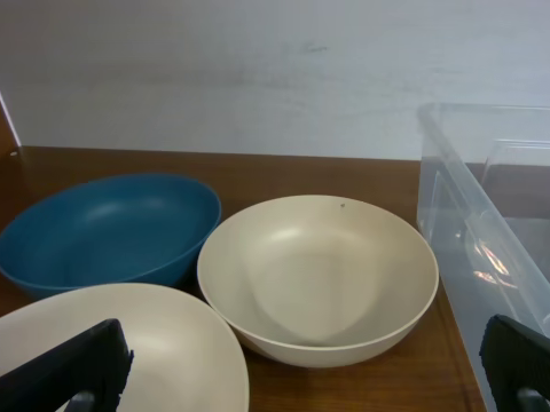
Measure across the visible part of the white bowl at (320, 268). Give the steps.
True span: about 18.4 cm
Edges: (199, 281), (438, 281)
Span in the image = 438 - 199 = 239 px
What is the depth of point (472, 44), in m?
0.525
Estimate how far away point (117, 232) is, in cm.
42.2
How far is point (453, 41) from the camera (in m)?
0.526
